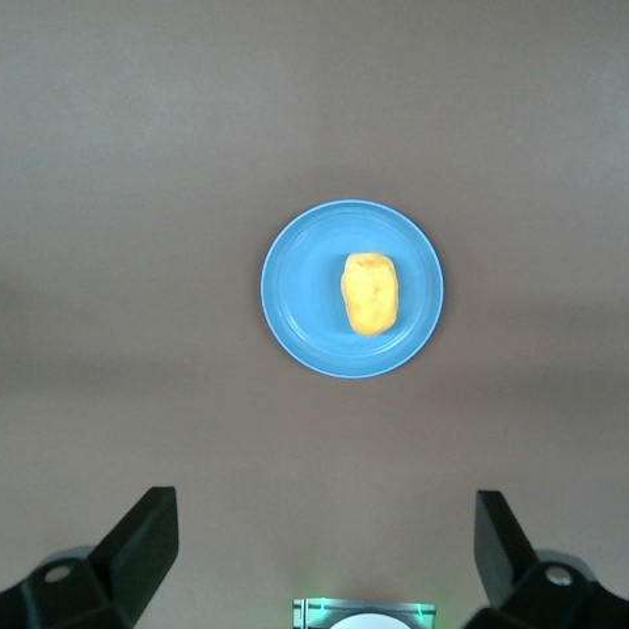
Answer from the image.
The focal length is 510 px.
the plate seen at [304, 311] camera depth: 576 mm
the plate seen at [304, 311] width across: 199 mm
